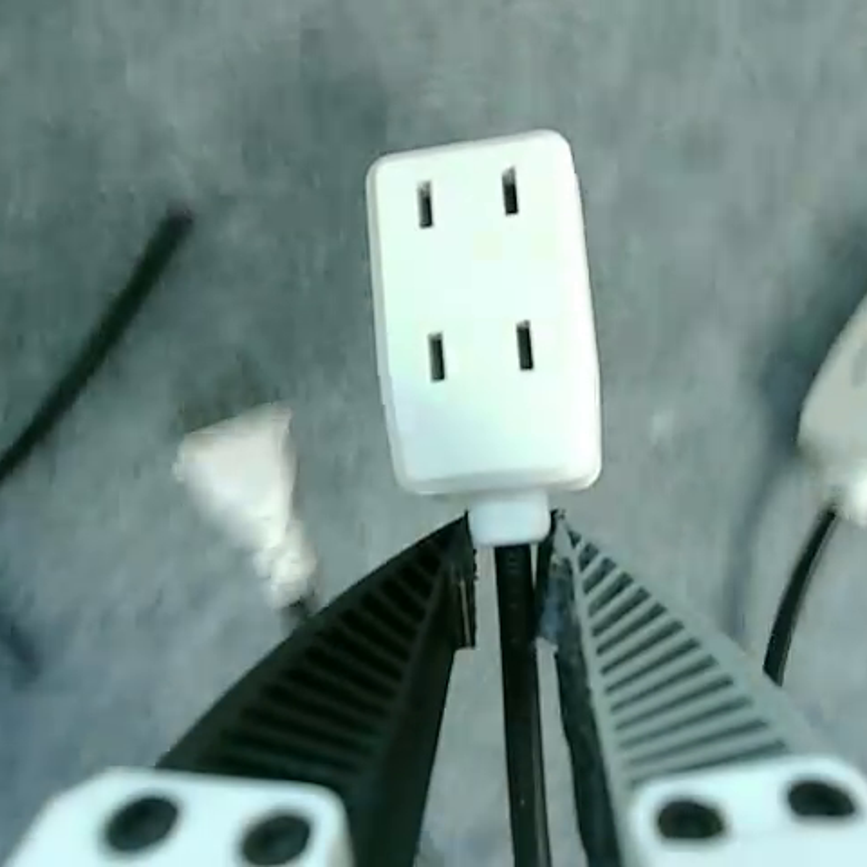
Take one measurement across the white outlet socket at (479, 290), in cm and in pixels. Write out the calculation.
Physical span ≈ 5.8 cm
Edge pixels: (464, 143), (507, 544)
Apparent span = sqrt((507 - 464)^2 + (544 - 143)^2) = 403 px
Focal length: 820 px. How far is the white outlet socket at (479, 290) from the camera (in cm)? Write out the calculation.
Depth = focal length * physical span / apparent span = 820 * 5.8 / 403 = 11.8 cm
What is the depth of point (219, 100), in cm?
18.3
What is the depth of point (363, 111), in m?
0.178
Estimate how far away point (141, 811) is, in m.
0.076
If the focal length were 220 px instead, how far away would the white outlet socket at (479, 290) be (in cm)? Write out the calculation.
Depth = focal length * physical span / apparent span = 220 * 5.8 / 403 = 3.2 cm
